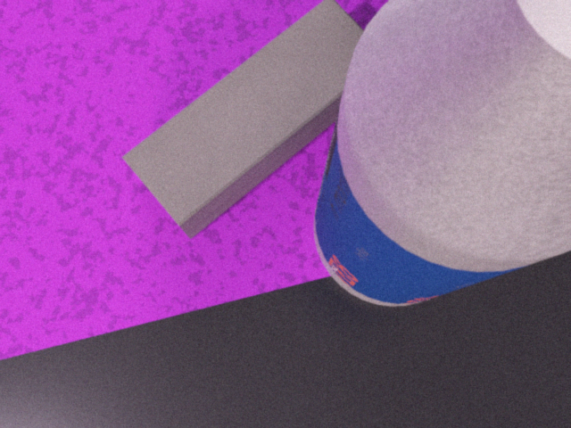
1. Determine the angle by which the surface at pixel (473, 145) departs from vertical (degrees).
27°
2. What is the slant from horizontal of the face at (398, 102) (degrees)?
63°
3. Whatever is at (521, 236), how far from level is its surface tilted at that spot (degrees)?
63°
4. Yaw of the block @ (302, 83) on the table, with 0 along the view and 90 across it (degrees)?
48°
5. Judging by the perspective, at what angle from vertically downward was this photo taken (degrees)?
12°
